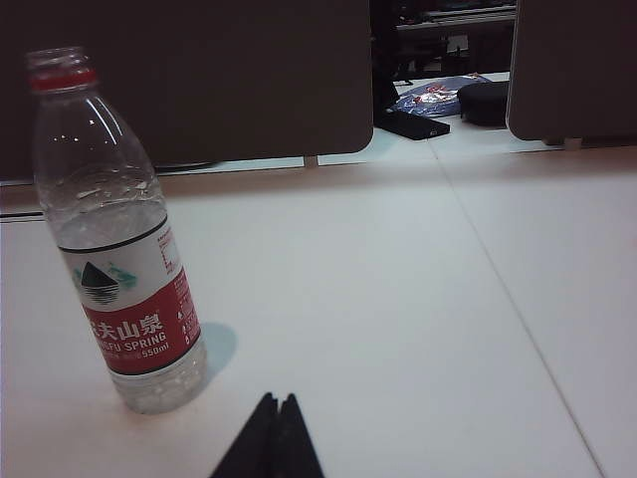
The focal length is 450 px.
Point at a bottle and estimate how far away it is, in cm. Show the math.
Position in the image: (114, 233)
Endpoints: (47, 51), (176, 407)
Apparent size = √((176 - 47)² + (407 - 51)²) = 379 px
True size ≈ 22.4 cm
Distance = focal length · true size / apparent size = 450 · 22.4 / 379 = 26.6 cm
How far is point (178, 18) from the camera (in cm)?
60.8
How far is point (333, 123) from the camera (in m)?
0.673
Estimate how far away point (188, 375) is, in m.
0.306
